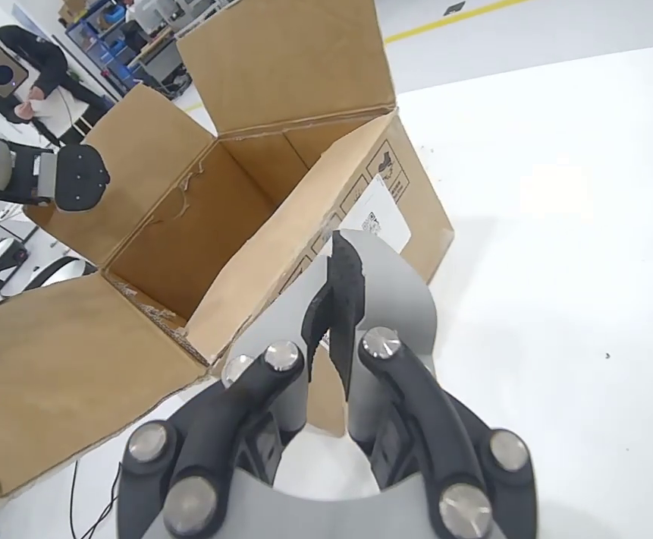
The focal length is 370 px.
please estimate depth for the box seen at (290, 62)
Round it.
0.31m.
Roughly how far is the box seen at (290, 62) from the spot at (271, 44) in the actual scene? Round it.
0.02m.
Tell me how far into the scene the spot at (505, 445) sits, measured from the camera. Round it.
0.07m.
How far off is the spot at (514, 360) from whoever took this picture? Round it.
0.28m.
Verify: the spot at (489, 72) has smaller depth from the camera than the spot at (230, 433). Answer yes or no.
No.
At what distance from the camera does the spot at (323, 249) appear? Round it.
0.24m.
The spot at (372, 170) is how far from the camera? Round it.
0.26m.
